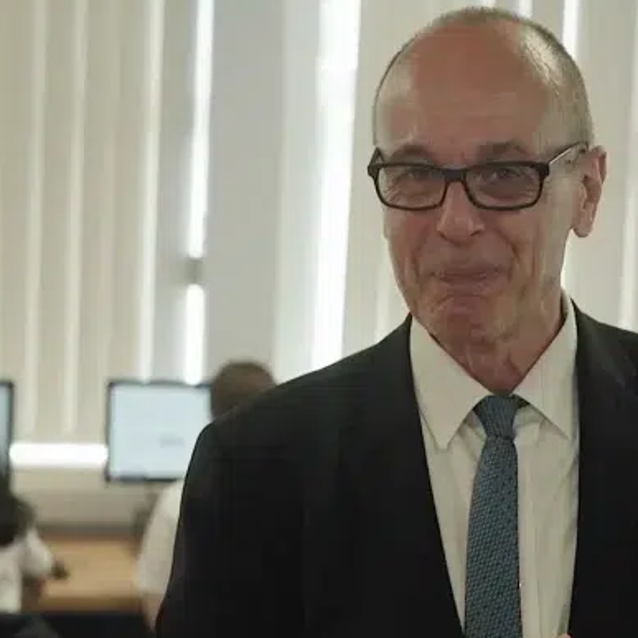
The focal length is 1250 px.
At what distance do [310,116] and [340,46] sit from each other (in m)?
0.27

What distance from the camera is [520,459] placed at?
104cm

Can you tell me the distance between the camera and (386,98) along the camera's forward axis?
40.8 inches

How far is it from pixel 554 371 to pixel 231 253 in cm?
319

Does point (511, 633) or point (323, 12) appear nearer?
point (511, 633)

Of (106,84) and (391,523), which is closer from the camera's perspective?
(391,523)

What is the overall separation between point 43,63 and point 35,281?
2.37 ft

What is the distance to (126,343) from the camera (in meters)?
4.25

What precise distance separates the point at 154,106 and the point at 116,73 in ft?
0.54

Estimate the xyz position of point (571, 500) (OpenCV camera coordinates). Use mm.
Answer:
(212, 153, 1041)

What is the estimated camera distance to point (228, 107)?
423 centimetres

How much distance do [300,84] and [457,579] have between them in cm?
345

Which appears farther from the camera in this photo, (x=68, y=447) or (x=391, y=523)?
(x=68, y=447)

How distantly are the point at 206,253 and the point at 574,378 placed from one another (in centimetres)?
321

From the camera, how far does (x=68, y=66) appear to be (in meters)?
4.21

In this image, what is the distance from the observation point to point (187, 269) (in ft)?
14.0

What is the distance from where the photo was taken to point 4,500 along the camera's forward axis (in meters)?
3.20

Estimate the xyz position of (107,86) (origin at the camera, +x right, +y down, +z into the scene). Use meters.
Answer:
(-0.71, -0.78, 4.24)

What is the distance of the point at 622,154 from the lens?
14.7ft

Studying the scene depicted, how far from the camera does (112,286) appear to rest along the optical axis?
4.24m

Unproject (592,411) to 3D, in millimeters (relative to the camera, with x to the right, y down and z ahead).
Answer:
(230, 78, 1044)
